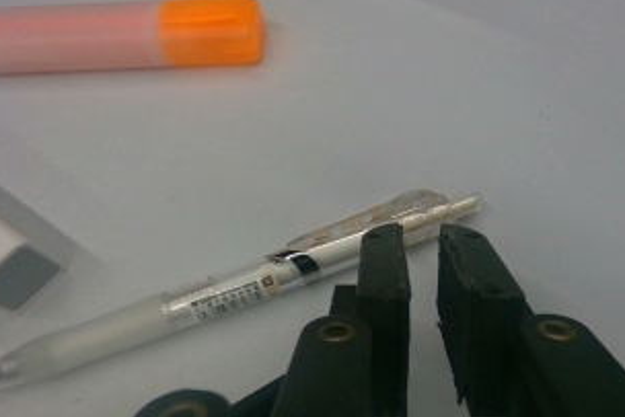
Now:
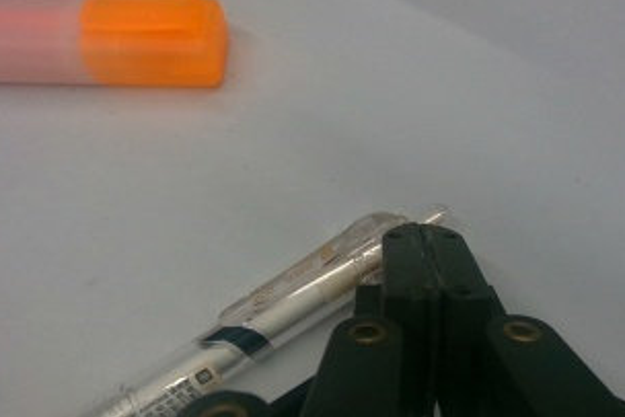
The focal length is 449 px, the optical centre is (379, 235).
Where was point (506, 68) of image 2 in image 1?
[484, 38]
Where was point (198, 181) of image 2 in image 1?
[245, 129]
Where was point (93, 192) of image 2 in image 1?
[169, 140]
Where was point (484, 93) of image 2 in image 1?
[465, 57]
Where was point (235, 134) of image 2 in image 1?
[272, 96]
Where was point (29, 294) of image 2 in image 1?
[128, 208]
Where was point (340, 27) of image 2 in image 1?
[351, 16]
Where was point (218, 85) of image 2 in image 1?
[258, 62]
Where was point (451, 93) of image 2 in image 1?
[439, 58]
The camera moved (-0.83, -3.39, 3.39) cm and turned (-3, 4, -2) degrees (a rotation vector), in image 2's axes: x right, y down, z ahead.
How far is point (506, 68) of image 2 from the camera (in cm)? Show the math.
In image 1: (484, 38)
Lens distortion: small
With the camera's turn undone = (484, 38) rotated by (3, -4, 2) degrees = (461, 16)
Parallax in y = 16 - 68 = -52 px
Pixels from centre = 16 - 235 = -219 px
Depth = (focal length * move down - pixels from centre * move ahead) / parallax = (449 * (-3.39) - (-219) * 3.39) / (-52) = (-1522.11 - (-742.41)) / (-52) = -779.7 / (-52) = 15.0 cm
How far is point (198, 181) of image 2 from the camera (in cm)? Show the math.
In image 1: (245, 129)
Lens distortion: small
With the camera's turn undone = (245, 129) rotated by (3, -4, 2) degrees = (212, 96)
Parallax in y = 96 - 181 = -85 px
Pixels from centre = 96 - 235 = -139 px
Depth = (focal length * move down - pixels from centre * move ahead) / parallax = (449 * (-3.39) - (-139) * 3.39) / (-85) = (-1522.11 - (-471.21)) / (-85) = -1050.9 / (-85) = 12.4 cm
